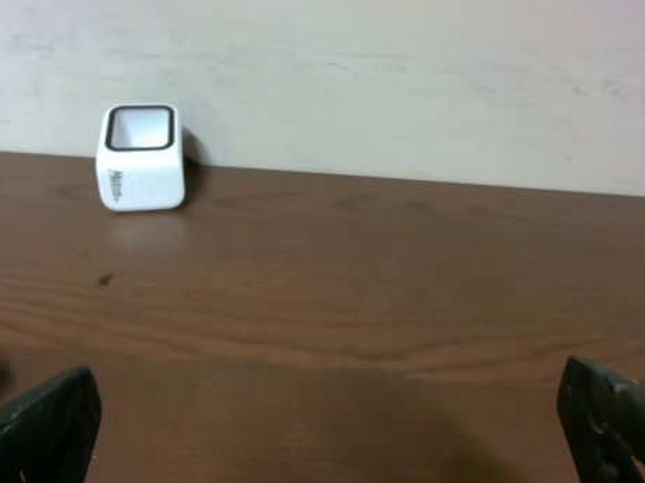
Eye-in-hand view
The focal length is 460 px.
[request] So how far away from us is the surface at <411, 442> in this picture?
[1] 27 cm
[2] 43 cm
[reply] 1
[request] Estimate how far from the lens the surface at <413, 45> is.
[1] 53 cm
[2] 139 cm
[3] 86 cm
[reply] 1
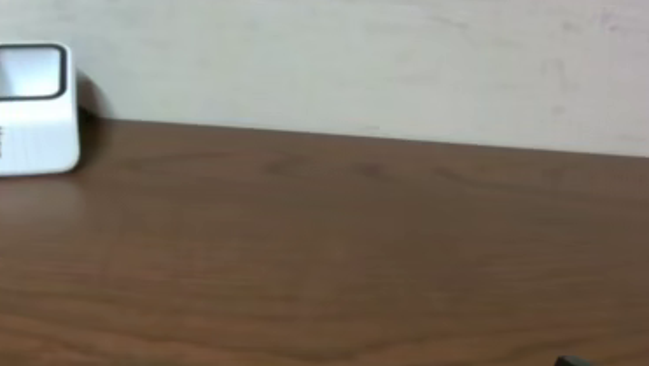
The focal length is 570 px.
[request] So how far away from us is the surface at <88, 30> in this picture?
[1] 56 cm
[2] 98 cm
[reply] 1
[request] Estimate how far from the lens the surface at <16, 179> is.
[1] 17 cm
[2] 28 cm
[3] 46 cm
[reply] 3
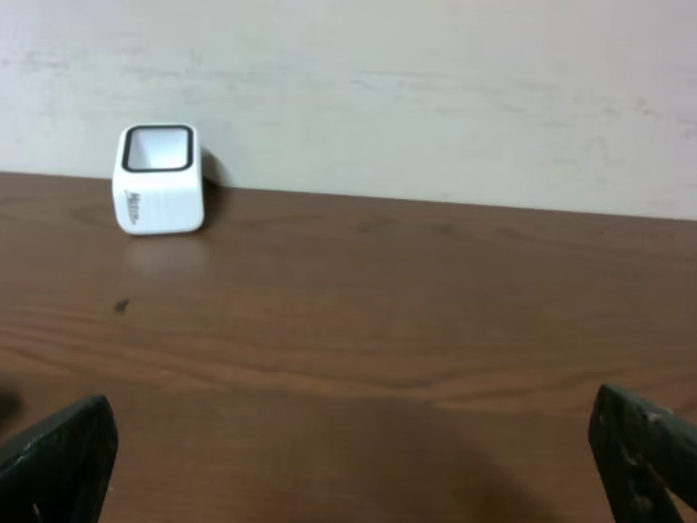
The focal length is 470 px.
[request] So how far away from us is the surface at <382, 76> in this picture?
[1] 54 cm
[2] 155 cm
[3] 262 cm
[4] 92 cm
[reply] 1
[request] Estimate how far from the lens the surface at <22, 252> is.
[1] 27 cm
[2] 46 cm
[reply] 2
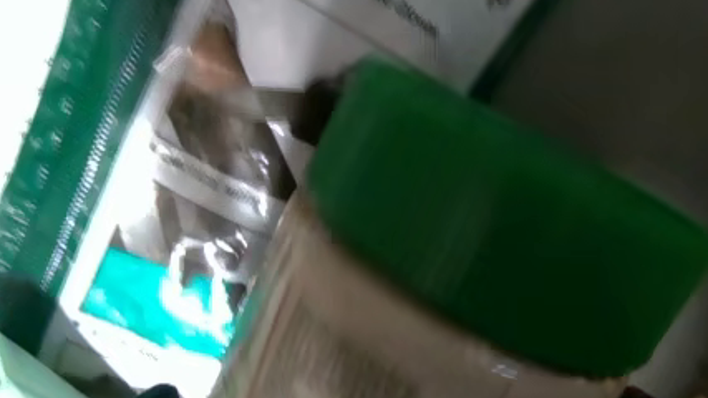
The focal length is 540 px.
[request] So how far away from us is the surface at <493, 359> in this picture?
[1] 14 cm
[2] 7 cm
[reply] 2
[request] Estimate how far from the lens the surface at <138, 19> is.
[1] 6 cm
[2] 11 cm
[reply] 2
